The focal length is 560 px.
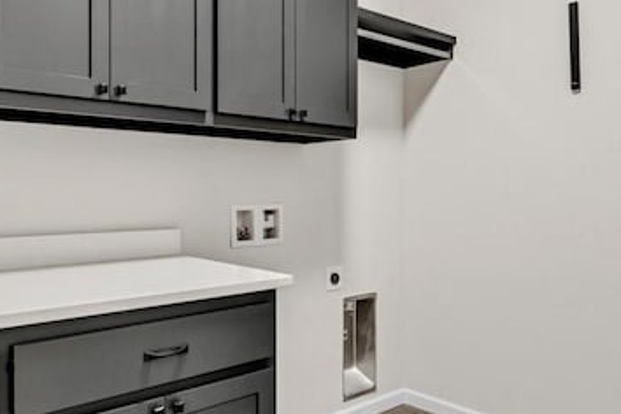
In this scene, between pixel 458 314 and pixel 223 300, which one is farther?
pixel 458 314

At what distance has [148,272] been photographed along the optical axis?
66.3 inches

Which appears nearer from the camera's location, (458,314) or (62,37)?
(62,37)

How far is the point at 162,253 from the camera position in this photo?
2.05m

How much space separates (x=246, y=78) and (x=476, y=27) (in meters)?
1.49

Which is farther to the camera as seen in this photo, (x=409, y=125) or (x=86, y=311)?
(x=409, y=125)

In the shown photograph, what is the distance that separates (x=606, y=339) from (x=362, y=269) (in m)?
1.06

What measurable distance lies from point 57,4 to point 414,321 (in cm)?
246

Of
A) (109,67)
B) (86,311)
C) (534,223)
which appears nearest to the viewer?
(86,311)

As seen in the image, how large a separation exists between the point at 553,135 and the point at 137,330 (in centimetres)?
208

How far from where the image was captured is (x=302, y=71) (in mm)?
2093

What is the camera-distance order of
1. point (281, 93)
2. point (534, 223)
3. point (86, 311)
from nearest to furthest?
point (86, 311) → point (281, 93) → point (534, 223)

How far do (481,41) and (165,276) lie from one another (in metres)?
2.04

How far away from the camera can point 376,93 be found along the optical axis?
9.91 feet

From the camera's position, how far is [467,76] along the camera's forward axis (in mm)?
2931

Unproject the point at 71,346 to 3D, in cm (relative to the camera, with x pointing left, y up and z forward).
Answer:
(55, -32, 121)

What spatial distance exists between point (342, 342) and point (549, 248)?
1.04 meters

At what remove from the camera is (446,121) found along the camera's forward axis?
3018 millimetres

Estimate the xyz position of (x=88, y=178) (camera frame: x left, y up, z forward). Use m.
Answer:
(0.78, 0.10, 1.85)

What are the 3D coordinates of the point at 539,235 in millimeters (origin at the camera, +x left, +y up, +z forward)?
(-1003, -129, 2730)

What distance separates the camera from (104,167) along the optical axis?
6.23 ft

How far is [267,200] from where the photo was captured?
248cm

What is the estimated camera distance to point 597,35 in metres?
2.54
